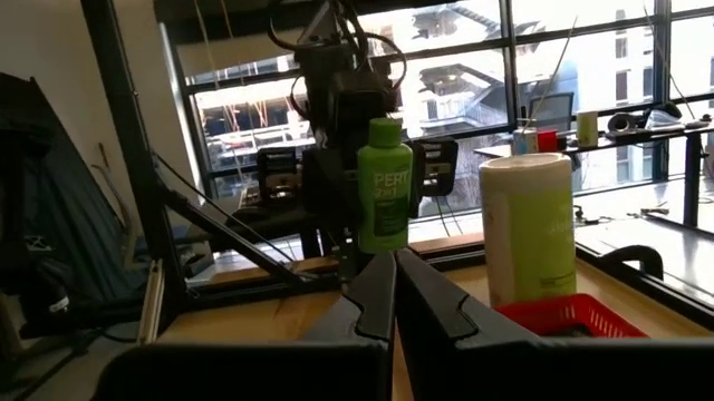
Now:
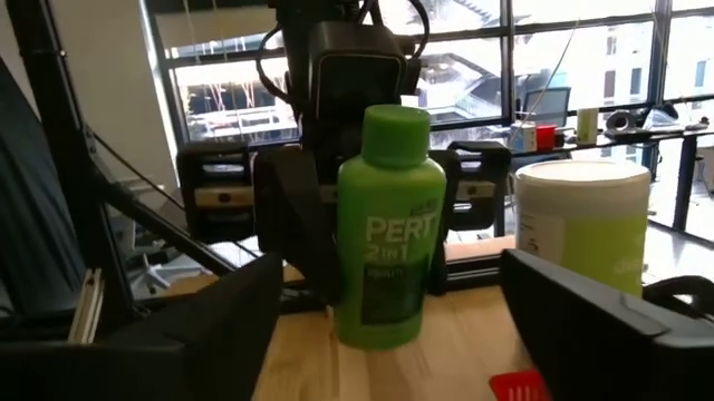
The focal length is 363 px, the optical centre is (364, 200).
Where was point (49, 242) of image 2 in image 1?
[87, 259]
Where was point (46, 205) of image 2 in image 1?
[84, 225]
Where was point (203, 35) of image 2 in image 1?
[221, 63]
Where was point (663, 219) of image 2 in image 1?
[674, 217]
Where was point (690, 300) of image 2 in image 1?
[637, 266]
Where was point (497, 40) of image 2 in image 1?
[500, 51]
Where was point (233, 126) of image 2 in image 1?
[248, 145]
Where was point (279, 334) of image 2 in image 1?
[304, 307]
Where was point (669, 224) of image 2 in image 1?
[680, 221]
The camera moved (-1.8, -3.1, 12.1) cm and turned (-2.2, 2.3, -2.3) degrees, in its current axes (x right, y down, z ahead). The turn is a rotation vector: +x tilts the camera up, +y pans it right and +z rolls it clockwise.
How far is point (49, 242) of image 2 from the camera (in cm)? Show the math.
In image 1: (87, 259)
Lens distortion: small
With the camera's turn undone = (87, 259) rotated by (2.2, -2.3, 2.3) degrees = (63, 235)
Disparity in x = 63 - 49 = 14 px
Pixels from centre = 63 - 364 = -301 px
Depth = (focal length × move right - pixels from centre × move ahead) / disparity = (363 × (-1.8) - (-301) × 12.1) / 14 = (-653.4 - (-3642.1)) / 14 = 2988.7 / 14 = 213.5 cm
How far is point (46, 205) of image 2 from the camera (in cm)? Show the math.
In image 1: (84, 225)
Lens distortion: small
With the camera's turn undone = (84, 225) rotated by (2.2, -2.3, 2.3) degrees = (60, 200)
Disparity in x = 60 - 46 = 14 px
Pixels from centre = 60 - 364 = -304 px
Depth = (focal length × move right - pixels from centre × move ahead) / disparity = (363 × (-1.8) - (-304) × 12.1) / 14 = (-653.4 - (-3678.4)) / 14 = 3025 / 14 = 216.1 cm
